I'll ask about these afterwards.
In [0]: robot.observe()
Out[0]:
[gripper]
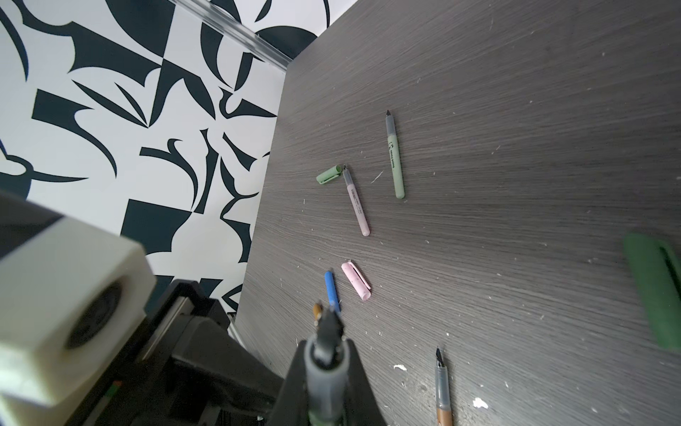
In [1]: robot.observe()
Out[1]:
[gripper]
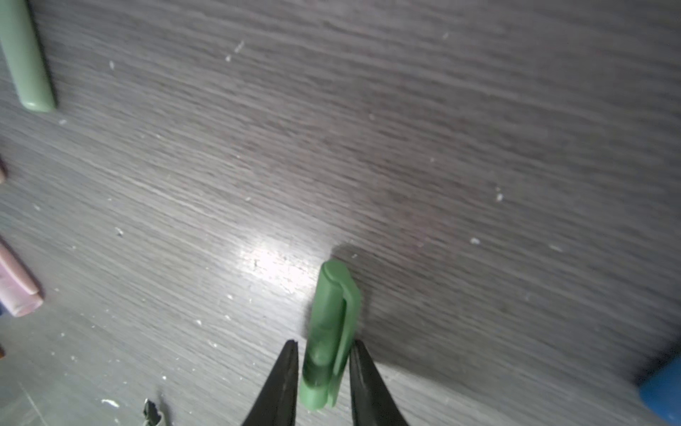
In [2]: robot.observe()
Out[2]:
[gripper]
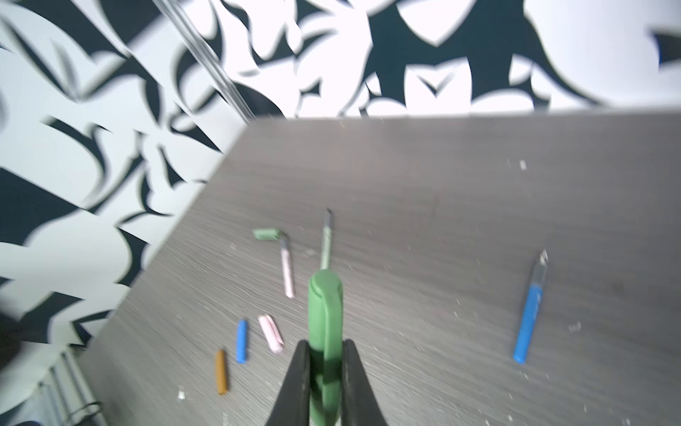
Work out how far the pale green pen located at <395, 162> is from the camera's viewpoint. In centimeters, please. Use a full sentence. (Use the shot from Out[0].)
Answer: The camera sees the pale green pen located at <395, 162> at a depth of 29.7 centimeters.
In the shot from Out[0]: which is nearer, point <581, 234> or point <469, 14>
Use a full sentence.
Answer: Depth-wise, of point <581, 234> and point <469, 14>, the nearer is point <581, 234>.
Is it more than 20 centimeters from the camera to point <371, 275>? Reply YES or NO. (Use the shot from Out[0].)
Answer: YES
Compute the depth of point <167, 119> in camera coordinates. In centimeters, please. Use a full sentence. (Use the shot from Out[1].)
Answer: The distance between the lens and point <167, 119> is 9.7 centimeters.
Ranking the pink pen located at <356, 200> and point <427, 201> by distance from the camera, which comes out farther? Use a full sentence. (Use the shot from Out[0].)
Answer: For the pink pen located at <356, 200> versus point <427, 201>, the deeper object is the pink pen located at <356, 200>.
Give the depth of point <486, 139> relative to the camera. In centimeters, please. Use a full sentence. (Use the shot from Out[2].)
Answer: Point <486, 139> lies at roughly 40.5 centimeters from the camera.
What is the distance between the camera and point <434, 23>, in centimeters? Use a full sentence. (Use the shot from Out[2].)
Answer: Judging by eye, point <434, 23> is 39.5 centimeters from the camera.
